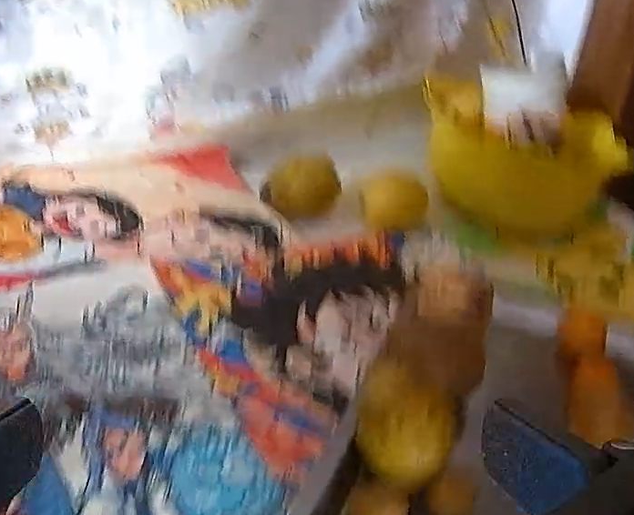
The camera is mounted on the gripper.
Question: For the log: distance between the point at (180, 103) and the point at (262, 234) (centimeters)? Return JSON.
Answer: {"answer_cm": 12.8}

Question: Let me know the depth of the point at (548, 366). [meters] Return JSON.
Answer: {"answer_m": 0.458}

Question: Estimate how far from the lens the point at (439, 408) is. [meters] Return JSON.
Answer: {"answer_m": 0.336}

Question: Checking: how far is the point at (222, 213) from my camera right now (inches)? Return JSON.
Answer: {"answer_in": 22.2}

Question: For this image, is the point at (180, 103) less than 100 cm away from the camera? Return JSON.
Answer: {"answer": true}

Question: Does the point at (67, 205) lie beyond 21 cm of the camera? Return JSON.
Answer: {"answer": true}

